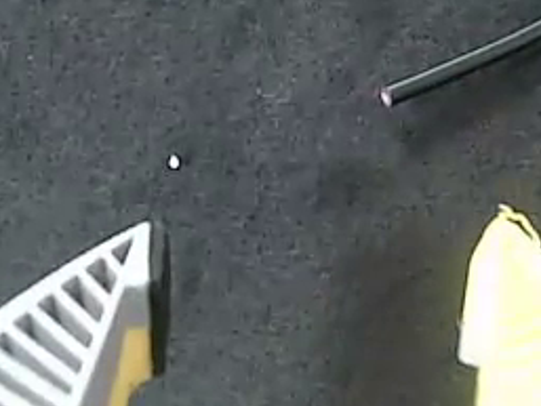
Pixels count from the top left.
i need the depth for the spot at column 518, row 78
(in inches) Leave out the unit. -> 6.4
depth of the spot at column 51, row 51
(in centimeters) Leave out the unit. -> 18.1
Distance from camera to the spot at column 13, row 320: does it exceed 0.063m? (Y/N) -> Y
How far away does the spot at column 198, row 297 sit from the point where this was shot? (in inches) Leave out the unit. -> 6.5
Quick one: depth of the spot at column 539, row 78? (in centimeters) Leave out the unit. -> 16.2
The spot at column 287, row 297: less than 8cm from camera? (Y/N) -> N
